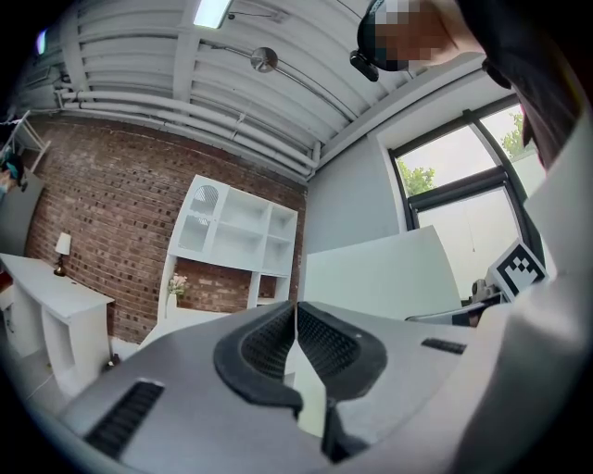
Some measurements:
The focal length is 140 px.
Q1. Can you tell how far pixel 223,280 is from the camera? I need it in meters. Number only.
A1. 1.19

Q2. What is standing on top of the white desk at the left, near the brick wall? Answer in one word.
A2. Lamp

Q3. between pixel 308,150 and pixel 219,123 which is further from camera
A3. pixel 308,150

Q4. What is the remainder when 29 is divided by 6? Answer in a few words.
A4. The remainder is 5.

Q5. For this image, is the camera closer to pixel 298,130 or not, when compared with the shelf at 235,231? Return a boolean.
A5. False

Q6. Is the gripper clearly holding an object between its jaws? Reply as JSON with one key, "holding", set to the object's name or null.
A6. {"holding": null}

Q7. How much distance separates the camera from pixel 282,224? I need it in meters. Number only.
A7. 1.60

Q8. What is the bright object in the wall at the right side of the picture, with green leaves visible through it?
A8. It is a window with a dark frame.

